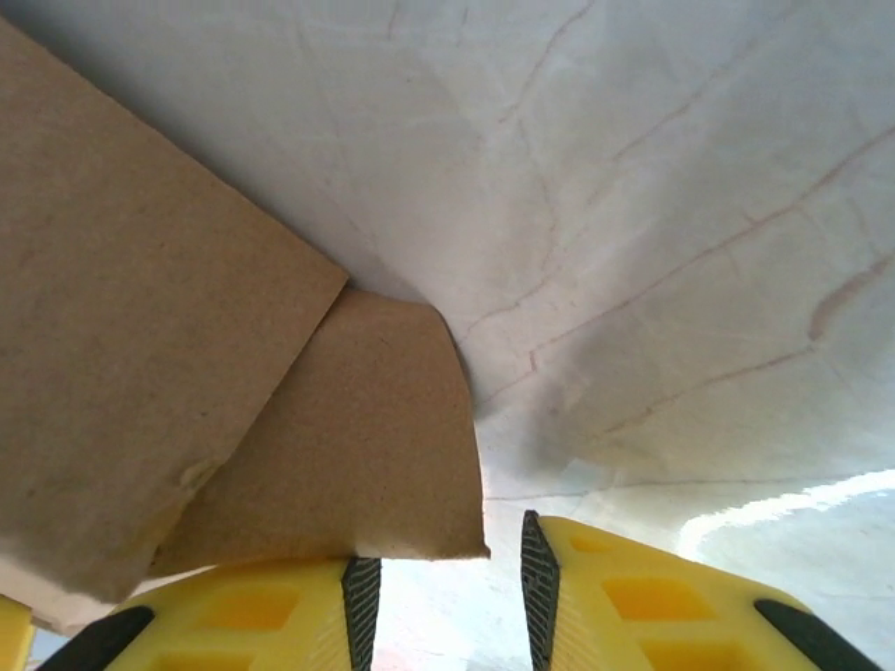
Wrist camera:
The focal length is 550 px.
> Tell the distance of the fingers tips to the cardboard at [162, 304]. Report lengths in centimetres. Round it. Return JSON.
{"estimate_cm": 6}
